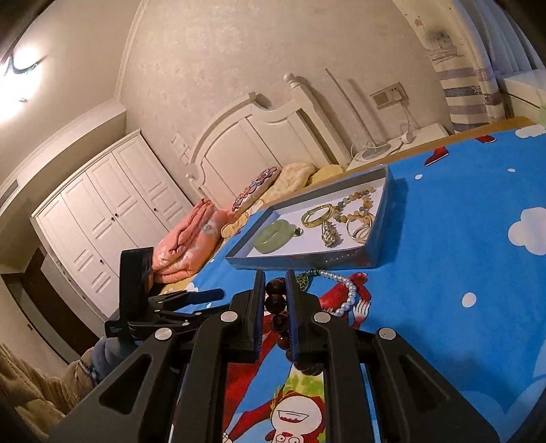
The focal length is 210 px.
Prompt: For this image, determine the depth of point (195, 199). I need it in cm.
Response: Estimated at 235.5 cm.

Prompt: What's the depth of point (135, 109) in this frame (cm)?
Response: Maybe 185.3 cm.

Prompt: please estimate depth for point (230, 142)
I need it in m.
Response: Roughly 1.420 m from the viewpoint.

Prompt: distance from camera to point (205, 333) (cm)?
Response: I'd estimate 6.9 cm.

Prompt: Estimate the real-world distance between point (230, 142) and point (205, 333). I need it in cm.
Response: Looks like 152.7 cm.

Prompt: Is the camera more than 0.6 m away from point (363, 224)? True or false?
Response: false

